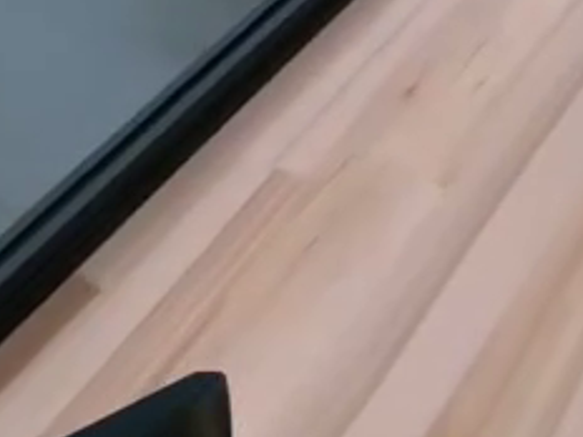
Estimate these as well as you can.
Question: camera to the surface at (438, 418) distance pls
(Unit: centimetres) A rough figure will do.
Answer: 25cm.

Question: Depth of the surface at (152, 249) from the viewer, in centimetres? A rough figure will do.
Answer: 33cm.

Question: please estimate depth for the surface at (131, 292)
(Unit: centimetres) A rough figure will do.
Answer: 32cm.

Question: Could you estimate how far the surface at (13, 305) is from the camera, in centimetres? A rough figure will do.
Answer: 32cm.

